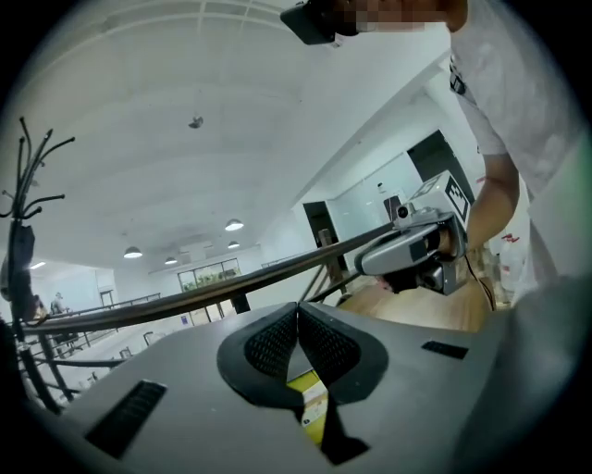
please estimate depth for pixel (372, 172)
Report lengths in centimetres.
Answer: I'd say 374.5 centimetres.
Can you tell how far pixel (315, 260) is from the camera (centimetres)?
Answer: It's roughly 71.0 centimetres from the lens.
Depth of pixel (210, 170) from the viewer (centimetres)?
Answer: 361.8 centimetres or so.
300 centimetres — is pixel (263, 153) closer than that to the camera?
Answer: no
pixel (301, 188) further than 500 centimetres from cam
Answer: no
